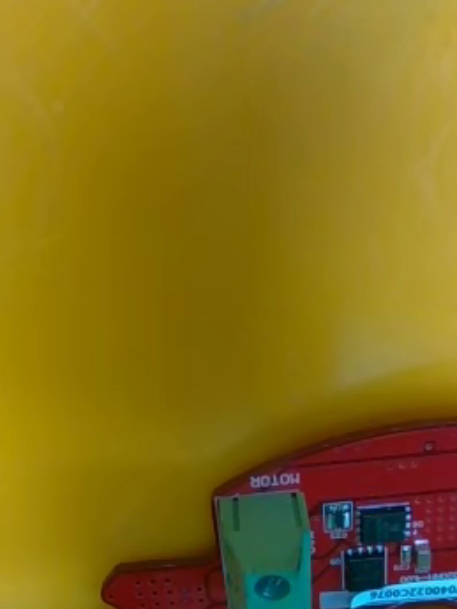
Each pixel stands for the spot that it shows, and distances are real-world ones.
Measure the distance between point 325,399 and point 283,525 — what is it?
0.016m

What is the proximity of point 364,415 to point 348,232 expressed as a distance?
2.5 cm

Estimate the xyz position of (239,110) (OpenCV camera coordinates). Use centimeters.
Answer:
(0.1, -1.8, 7.0)

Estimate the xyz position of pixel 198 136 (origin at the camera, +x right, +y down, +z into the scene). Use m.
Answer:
(-0.003, -0.016, 0.070)

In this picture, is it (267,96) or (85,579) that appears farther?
(85,579)

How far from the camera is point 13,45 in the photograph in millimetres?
63

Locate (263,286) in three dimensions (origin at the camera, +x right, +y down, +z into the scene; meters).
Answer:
(0.004, -0.002, 0.078)

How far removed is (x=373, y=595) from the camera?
0.301ft

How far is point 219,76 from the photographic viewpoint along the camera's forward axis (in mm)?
68

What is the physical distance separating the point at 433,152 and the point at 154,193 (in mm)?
29

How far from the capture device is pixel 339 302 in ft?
0.265

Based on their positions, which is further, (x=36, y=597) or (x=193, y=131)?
(x=36, y=597)

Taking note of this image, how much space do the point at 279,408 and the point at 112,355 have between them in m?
0.022

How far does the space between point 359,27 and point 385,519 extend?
0.057 meters

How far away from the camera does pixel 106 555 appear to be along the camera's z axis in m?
0.089

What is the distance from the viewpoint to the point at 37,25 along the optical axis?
0.063m

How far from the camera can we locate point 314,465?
0.281ft

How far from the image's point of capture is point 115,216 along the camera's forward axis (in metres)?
0.071

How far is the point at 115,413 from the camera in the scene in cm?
8.1
